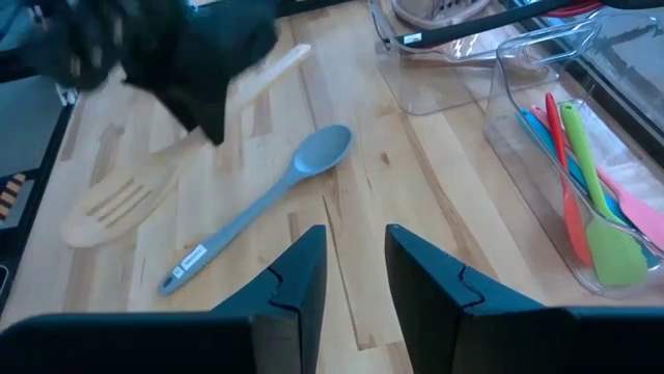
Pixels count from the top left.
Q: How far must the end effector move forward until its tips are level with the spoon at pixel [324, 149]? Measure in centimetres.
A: 30.6 cm forward.
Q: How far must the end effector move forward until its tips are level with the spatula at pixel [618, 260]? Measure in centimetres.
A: 16.3 cm forward.
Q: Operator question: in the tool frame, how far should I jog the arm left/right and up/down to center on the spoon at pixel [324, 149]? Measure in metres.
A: Move 0.018 m left and 0.049 m down.
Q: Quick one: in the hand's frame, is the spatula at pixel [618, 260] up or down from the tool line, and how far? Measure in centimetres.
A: Go 11.4 cm down.
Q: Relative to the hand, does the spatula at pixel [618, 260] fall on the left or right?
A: Right, no doubt.
